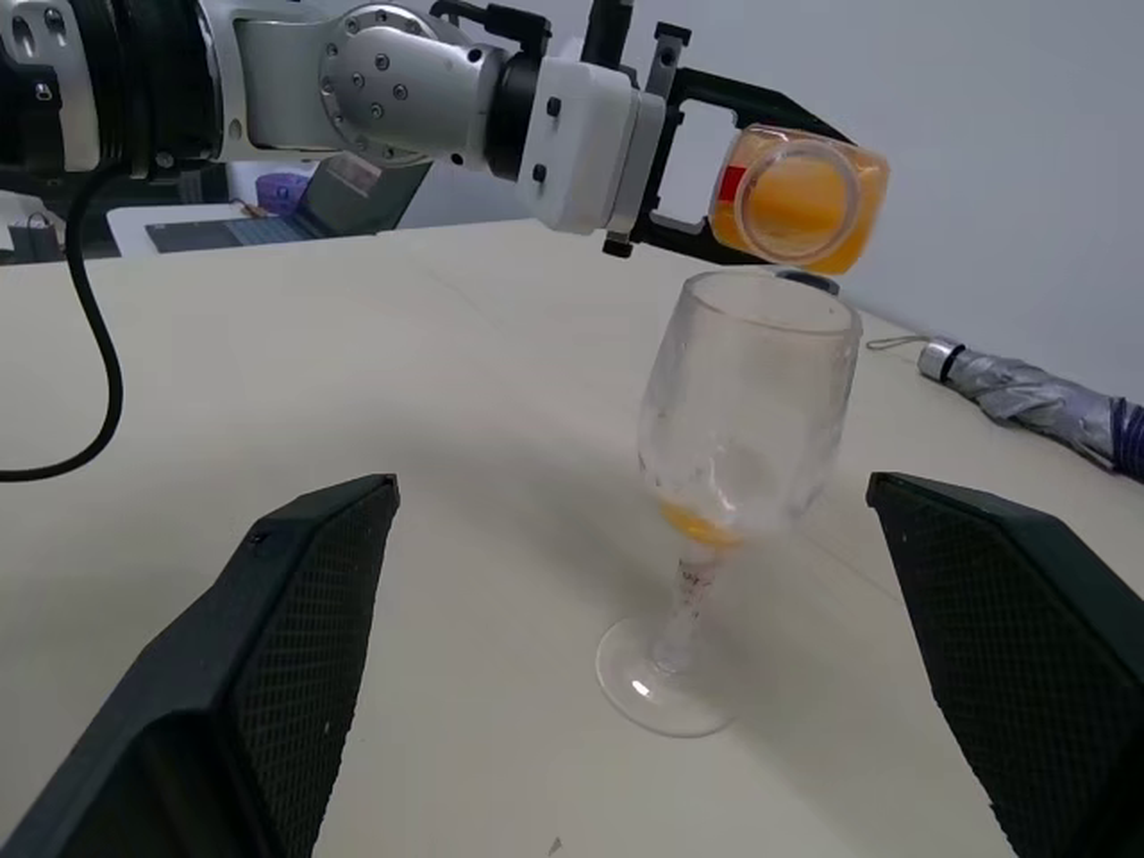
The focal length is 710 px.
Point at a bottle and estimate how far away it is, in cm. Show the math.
Position in the image: (796, 201)
Endpoints: (722, 173), (873, 224)
Span in pixels = √((873 - 722)² + (224 - 173)²) = 159 px
Actual span ≈ 4.9 cm
Distance from the camera = focal length × actual span / span in pixels = 710 × 4.9 / 159 = 21.9 cm
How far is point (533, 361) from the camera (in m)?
0.552
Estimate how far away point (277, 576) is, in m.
0.069
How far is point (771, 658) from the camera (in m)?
0.328
